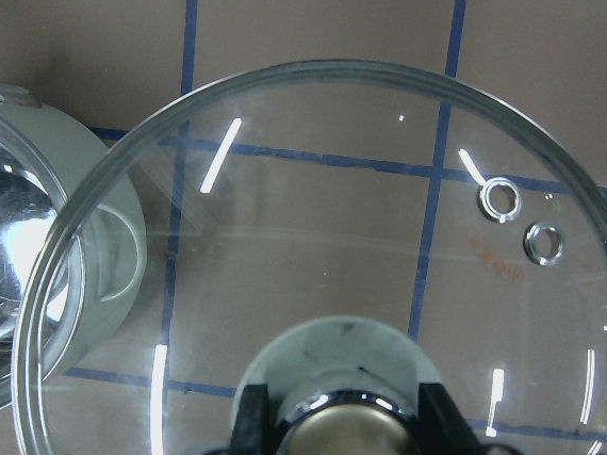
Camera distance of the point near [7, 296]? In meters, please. 0.433
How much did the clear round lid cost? The photo doesn't show what the lid cost, so I can't tell.
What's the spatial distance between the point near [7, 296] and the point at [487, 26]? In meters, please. 0.476
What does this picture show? A gripper is at the handle of a large clear round lid, seen from above over a brown surface marked with a grid of dark blue lines.
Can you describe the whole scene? A large transparent round lid with a shiny rim fills most of the view, with its knob near the dark gripper fingers at the bottom edge. Under and around it is a brown surface divided into sections by dark blue lines, and two small ring shapes show toward the right. On the left, part of a pale round object with a shiny metallic inside is visible, and bright streaks of light reflect off the lid.
